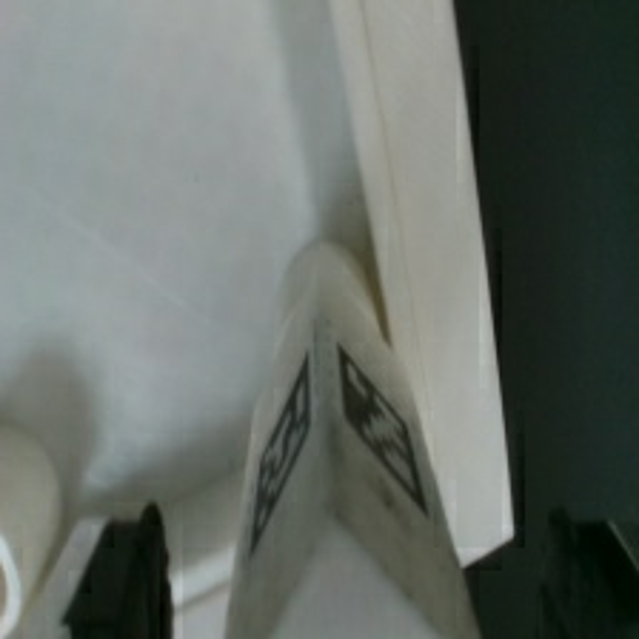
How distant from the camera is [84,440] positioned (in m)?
0.157

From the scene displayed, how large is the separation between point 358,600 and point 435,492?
0.039 metres

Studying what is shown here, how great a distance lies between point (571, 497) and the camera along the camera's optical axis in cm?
17.3

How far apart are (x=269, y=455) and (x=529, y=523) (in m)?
0.122

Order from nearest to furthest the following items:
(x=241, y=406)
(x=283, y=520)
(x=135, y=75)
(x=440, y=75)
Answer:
(x=283, y=520) → (x=440, y=75) → (x=135, y=75) → (x=241, y=406)

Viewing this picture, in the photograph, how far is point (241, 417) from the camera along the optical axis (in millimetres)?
158

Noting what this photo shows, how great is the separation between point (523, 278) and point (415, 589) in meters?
0.108

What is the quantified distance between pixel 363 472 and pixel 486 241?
9.5 cm

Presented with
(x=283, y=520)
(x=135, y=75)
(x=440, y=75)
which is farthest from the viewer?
(x=135, y=75)

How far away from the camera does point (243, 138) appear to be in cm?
13.9

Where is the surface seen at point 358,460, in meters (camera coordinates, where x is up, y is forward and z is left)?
(-0.014, 0.075, -0.006)

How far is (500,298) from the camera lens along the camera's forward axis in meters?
0.155

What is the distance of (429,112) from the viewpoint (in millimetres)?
115

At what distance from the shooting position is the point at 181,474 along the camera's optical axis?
0.529ft

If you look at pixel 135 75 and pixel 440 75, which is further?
pixel 135 75

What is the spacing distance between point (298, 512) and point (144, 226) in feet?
0.314

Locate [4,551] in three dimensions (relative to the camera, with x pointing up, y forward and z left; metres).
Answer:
(-0.040, 0.133, 0.095)

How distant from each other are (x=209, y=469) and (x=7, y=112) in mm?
89

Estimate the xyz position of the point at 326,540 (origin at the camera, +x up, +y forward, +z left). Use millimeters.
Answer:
(-17, 61, 0)

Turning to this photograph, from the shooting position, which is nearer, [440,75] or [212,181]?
[440,75]

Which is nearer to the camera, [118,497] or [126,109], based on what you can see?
[126,109]

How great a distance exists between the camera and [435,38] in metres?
0.111

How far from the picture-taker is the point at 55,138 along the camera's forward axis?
13.7 cm
